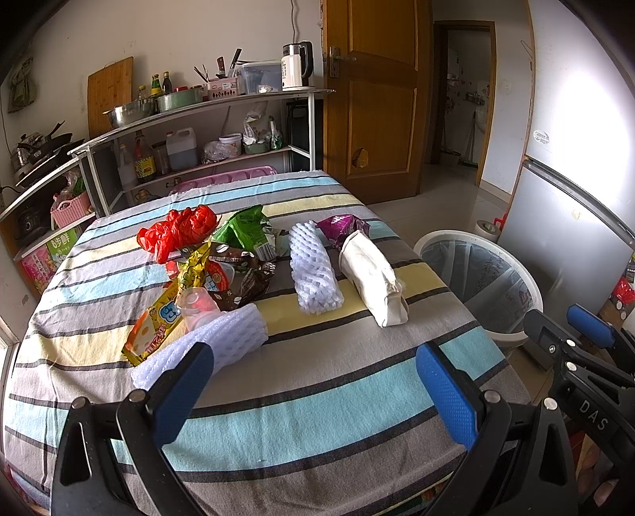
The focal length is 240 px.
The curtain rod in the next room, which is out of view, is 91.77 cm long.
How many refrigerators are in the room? There is one refrigerator.
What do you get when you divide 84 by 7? It is 12.
In this photo, does the purple wrapper at x=341, y=226 lie less than 20 inches from the point the shot was taken from? True or false? True.
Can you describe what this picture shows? A table with a striped cloth holds wrappers, a red plastic bag and bubble wrap in a kitchen, with shelves, a bin and a fridge around it and black gripper arms in front.
how far away is the cream tissue pack at x=373, y=278 from the brown snack bag at x=234, y=274 5.0 inches.
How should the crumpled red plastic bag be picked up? Pinch it gently from above.
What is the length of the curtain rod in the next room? The curtain rod is 91.77 cm long.
Camera distance of the striped tablecloth at x=318, y=397? 6.1 inches.
